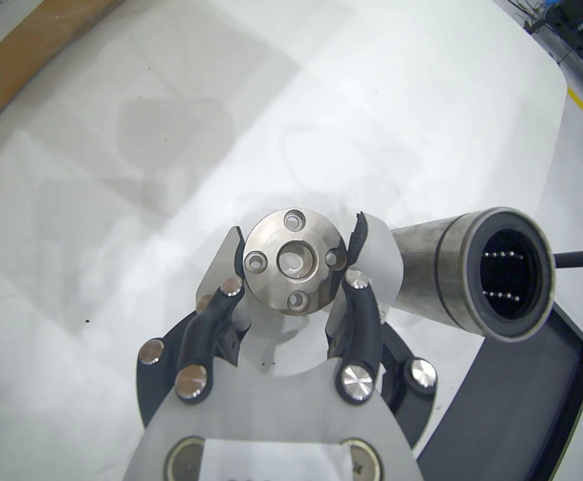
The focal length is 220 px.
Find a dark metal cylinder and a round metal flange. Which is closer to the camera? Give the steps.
Dark metal cylinder: at (450, 261), depth: about 8.0 cm
Round metal flange: at (294, 251), depth: about 10.7 cm
Depths: 8.0 < 10.7
Closer to the camera: dark metal cylinder
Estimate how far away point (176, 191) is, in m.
0.129
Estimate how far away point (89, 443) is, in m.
0.108
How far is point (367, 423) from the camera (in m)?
0.050
